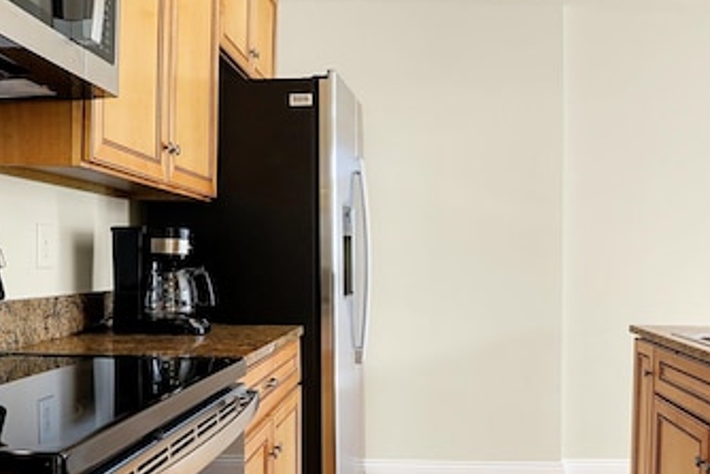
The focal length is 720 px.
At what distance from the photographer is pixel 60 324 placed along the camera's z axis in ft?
6.48

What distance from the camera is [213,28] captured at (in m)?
2.31

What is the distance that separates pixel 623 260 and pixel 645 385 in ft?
3.73

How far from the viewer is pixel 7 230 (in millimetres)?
1803

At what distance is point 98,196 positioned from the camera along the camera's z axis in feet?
7.51

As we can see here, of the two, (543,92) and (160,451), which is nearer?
(160,451)

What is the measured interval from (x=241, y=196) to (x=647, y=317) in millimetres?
2030

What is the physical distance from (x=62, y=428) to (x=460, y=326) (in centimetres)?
250

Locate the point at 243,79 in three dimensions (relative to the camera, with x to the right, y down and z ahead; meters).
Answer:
(-0.39, -0.56, 2.61)

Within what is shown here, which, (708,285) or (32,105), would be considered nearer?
(32,105)

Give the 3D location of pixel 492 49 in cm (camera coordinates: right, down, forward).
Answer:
(64, -87, 330)

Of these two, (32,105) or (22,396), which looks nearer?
(22,396)

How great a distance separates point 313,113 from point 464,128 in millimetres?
1087

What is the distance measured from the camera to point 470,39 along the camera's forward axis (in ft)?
10.9

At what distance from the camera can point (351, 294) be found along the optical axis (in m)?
2.62

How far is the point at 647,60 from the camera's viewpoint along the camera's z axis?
3341 millimetres

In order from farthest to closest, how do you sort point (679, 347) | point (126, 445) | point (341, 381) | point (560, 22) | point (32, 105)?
point (560, 22), point (341, 381), point (679, 347), point (32, 105), point (126, 445)

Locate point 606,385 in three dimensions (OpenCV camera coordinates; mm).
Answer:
(1208, 712, 3314)

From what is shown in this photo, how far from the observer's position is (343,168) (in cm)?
258

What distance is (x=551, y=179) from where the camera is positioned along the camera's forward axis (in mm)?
3274

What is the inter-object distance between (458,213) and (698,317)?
1.27 meters

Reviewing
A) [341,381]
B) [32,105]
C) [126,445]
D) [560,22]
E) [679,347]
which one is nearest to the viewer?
[126,445]

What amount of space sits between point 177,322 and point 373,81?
1704 mm
